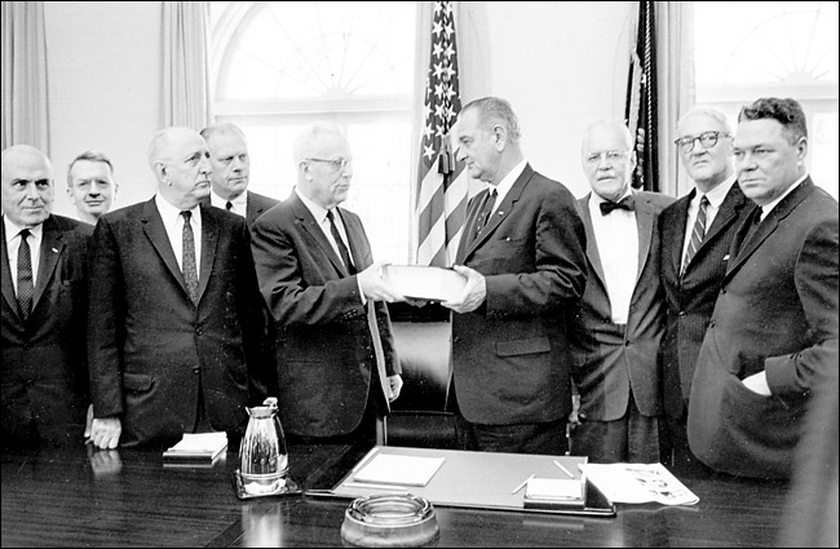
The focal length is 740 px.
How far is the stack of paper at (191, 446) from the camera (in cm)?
214.5
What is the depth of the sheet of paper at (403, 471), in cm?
201.4
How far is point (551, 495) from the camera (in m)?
1.76
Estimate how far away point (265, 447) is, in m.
1.91
